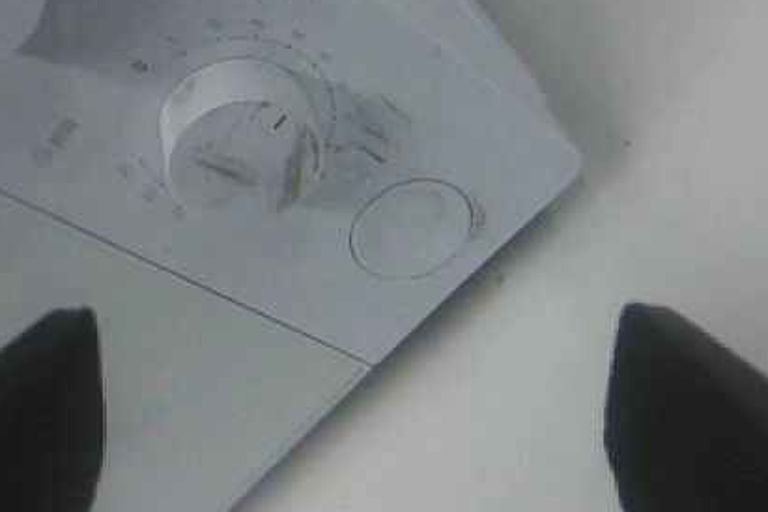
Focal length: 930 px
Work out how far the round button is from the camera's viewpoint. (in m) No need to be exact. Leave out the unit.

0.26

Can I get the width of the round button, in m? No need to be exact. Leave out the unit.

0.04

